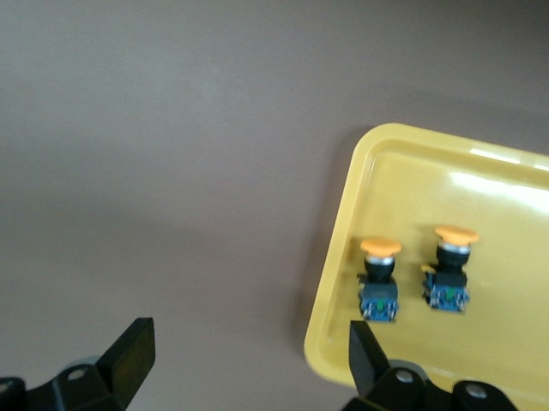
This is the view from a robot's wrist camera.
<question>Work out how far the yellow tray @ (497, 183) is from the camera's viewpoint.</question>
<answer>It's roughly 328 mm from the lens.</answer>
<question>What's the 3D distance the yellow tray @ (497, 183) to the point at (374, 260)?</question>
<answer>Close to 148 mm.</answer>
<question>Which is closer to the camera if you compare the point at (81, 204) and the point at (486, 145)?</question>
<answer>I'd say the point at (486, 145).</answer>
